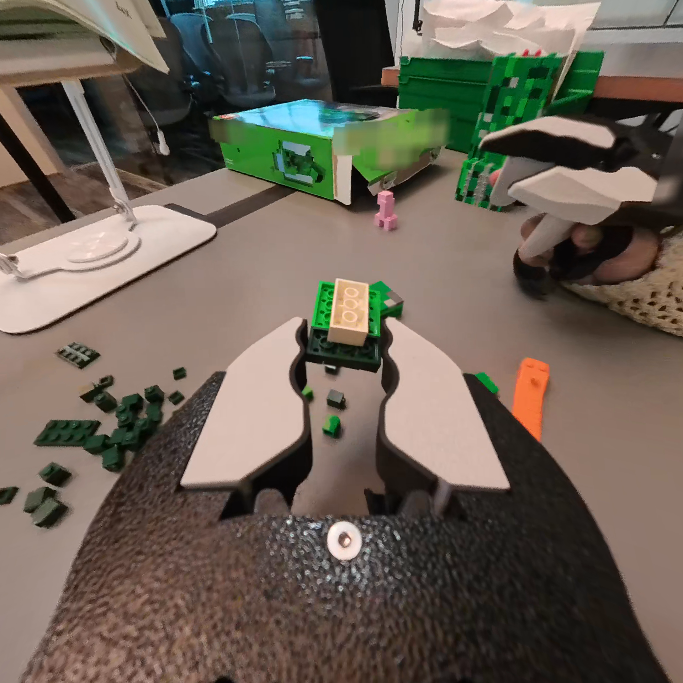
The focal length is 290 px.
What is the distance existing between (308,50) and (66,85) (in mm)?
3788

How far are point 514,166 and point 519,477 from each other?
8.74 inches

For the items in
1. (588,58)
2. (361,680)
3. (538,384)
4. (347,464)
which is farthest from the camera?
(588,58)

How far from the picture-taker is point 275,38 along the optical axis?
9.210 feet

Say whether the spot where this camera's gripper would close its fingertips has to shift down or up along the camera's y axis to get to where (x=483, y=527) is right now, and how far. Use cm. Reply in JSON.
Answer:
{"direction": "down", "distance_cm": 4.5}

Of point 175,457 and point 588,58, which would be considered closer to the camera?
point 175,457

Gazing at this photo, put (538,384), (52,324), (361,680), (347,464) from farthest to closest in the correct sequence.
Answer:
(52,324) > (538,384) > (347,464) > (361,680)

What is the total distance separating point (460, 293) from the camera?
0.877 feet

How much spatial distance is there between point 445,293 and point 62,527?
0.996 feet

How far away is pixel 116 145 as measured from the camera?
117.89 inches

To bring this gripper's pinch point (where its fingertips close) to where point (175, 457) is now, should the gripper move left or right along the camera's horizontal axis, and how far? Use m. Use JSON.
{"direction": "left", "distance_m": 0.040}

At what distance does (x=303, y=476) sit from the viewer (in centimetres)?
7.7

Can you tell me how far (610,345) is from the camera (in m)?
0.219

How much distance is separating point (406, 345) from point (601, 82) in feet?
2.621

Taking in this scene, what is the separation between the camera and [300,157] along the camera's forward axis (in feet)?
1.317

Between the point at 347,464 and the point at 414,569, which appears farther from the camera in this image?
the point at 347,464

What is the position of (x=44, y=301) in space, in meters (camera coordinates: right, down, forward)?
(-0.279, -0.038, 0.270)

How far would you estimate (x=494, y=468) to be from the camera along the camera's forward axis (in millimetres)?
66

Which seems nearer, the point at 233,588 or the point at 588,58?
the point at 233,588

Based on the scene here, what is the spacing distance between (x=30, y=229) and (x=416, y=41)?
257.8 centimetres

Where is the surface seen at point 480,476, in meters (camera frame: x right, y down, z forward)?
(0.031, 0.030, 0.064)

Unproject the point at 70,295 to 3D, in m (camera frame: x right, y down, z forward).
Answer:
(-0.259, -0.044, 0.274)

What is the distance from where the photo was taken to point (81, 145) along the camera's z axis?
2.819 m

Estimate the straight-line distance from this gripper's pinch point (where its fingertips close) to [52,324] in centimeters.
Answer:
27.8

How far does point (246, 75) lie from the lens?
2757 millimetres

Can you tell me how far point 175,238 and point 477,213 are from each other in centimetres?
38.4

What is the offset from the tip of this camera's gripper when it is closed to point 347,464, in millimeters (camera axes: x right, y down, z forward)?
(3, 80, 21)
